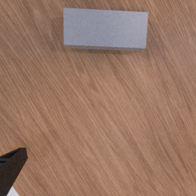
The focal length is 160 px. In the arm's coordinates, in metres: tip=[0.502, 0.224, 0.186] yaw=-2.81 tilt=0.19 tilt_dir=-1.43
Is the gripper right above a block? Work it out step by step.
Block: at (105, 29)
Spot straight below the gripper: (108, 104)
Gap right in the picture ≈ -0.006 m
Gap up in the picture ≈ 0.097 m
Picture right, in the arm's axes = (cos(yaw), sin(yaw)) = (cos(-2.81), sin(-2.81)) = (-0.946, -0.326)
Picture up, in the arm's axes = (-sin(yaw), cos(yaw)) = (0.326, -0.946)
Move = gap right × picture right + gap up × picture up = -0.006 × (-0.946, -0.326) + 0.097 × (0.326, -0.946) = (0.037, -0.090) m
Goal = tip + move = (0.502, 0.224) + (0.037, -0.090) = (0.539, 0.134) m
Length of the move = √(0.037² + (-0.090)²) = 0.097 m
Lined up (within 0.02 m)? 0.097 ≥ 0.02, so no
